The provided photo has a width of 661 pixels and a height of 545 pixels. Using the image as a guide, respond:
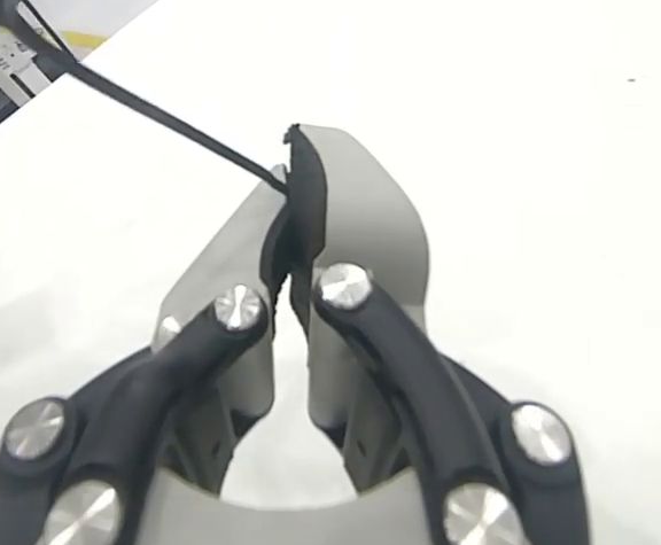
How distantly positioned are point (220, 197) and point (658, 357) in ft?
0.791

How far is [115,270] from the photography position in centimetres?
33.0

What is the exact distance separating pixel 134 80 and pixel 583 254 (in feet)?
1.400

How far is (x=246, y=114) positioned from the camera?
375mm

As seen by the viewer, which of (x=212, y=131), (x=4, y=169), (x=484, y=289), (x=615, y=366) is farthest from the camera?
(x=4, y=169)

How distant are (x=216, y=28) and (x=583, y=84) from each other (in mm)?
352

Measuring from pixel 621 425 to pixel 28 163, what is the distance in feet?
1.601

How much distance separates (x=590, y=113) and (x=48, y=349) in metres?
0.330

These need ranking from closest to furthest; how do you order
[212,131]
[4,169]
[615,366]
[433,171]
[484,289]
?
1. [615,366]
2. [484,289]
3. [433,171]
4. [212,131]
5. [4,169]

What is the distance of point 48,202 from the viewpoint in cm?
40.6

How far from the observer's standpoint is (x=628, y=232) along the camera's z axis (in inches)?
8.79

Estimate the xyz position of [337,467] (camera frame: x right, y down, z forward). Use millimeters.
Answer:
(4, 70, 215)

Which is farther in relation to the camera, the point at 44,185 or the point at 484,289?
the point at 44,185

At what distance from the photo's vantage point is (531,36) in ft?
1.013

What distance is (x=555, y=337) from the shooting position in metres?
0.212

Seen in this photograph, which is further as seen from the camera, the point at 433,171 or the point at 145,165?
the point at 145,165

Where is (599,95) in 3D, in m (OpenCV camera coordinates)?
(0.143, -0.096, 0.266)

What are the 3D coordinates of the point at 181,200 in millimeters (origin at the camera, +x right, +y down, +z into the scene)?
(-99, -53, 345)

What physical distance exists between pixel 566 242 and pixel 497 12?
7.65 inches

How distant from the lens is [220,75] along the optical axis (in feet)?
1.379

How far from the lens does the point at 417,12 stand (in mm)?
367

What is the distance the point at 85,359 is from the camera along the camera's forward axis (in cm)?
29.5

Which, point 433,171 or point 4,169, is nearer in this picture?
point 433,171
